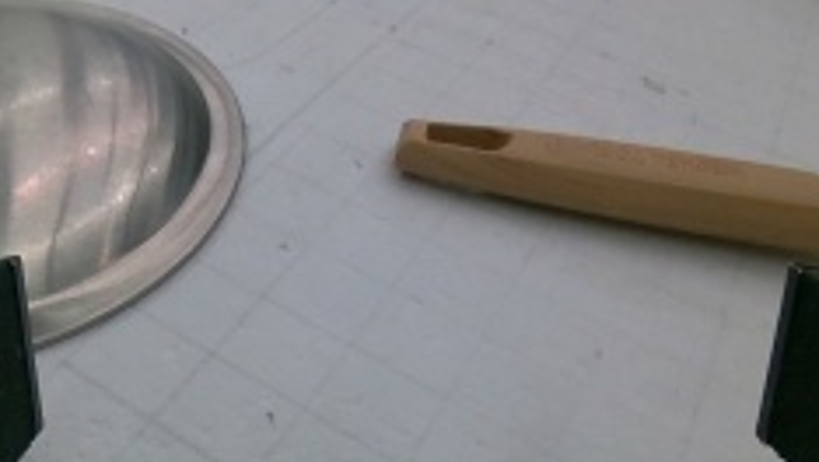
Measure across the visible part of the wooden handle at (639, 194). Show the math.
Real size ≈ 2.0 cm
Endpoints: (635, 221), (647, 149)
Size in the image = √((647 - 635)² + (221 - 149)²) = 73 px
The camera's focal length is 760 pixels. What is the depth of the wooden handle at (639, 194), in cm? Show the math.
Distance = focal length × real size / size in the image = 760 × 2.0 / 73 = 20.8 cm
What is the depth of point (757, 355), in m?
0.18
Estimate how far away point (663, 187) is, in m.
0.20
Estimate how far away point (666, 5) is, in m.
0.31
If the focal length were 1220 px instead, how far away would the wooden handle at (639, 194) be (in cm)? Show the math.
Distance = focal length × real size / size in the image = 1220 × 2.0 / 73 = 33.4 cm
